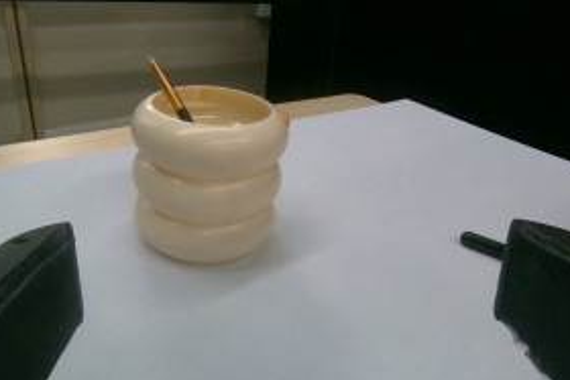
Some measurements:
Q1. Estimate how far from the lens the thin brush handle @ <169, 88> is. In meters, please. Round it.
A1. 0.30 m.

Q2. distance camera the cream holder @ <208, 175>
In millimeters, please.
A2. 263 mm.

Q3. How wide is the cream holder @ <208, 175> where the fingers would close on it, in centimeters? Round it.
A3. 10 cm.

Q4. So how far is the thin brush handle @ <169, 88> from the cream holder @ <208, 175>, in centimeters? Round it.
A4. 8 cm.

